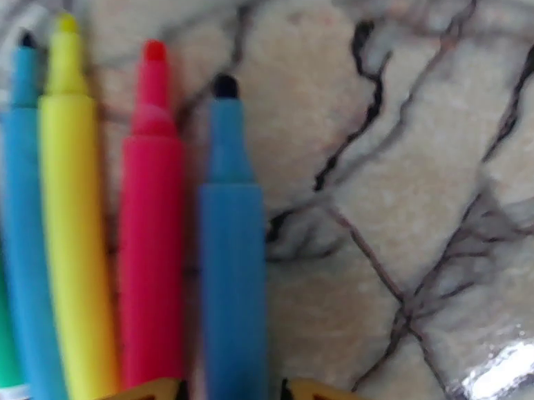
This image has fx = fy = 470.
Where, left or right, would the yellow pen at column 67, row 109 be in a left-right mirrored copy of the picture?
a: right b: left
a
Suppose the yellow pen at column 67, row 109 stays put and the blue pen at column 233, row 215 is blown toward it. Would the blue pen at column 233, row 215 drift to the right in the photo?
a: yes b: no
b
